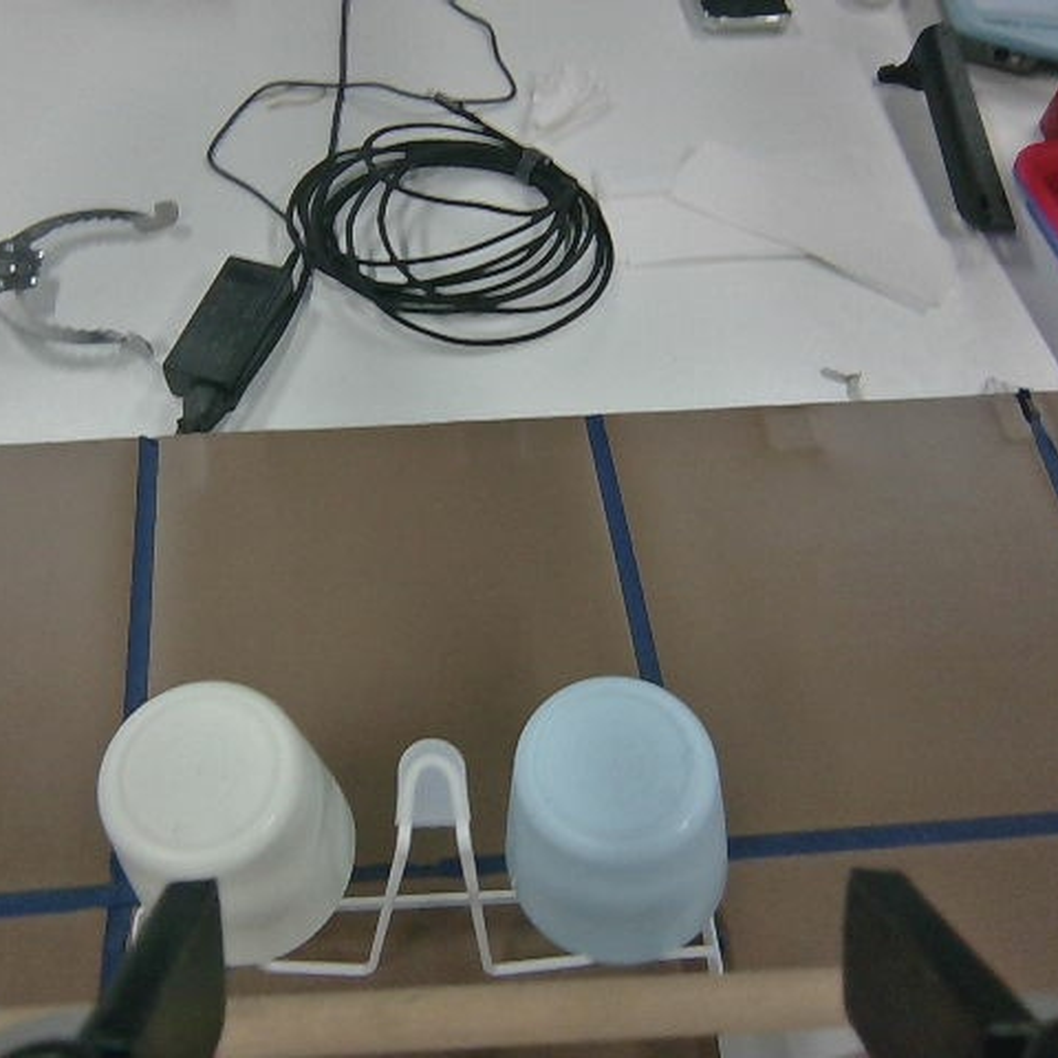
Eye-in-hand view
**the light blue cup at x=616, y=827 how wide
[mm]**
67 mm

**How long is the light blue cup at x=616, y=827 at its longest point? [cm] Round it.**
10 cm

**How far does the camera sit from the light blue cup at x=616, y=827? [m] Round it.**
0.30 m

